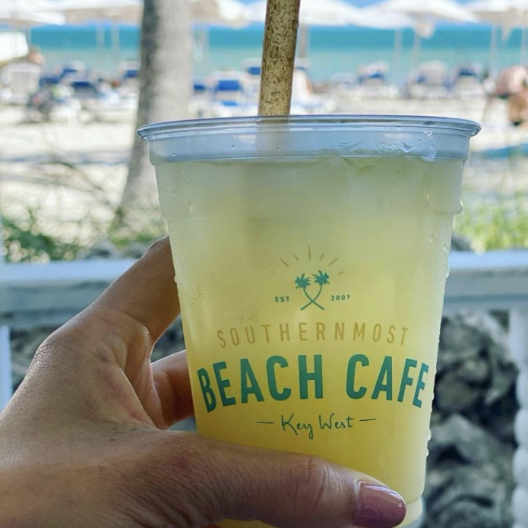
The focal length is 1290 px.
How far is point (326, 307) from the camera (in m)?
0.358
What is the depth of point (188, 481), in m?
0.357
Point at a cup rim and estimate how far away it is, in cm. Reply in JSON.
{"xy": [307, 125], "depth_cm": 35.6}
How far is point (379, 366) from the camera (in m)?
0.361
